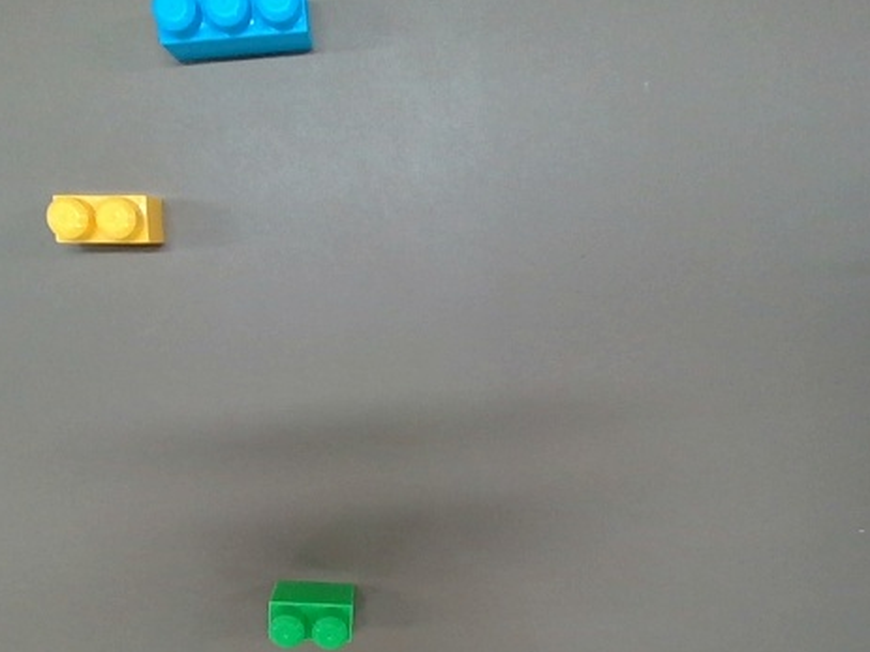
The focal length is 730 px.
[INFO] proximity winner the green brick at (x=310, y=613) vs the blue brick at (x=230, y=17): the blue brick
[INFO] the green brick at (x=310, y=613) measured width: 2.5 in
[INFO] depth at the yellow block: 18.5 in
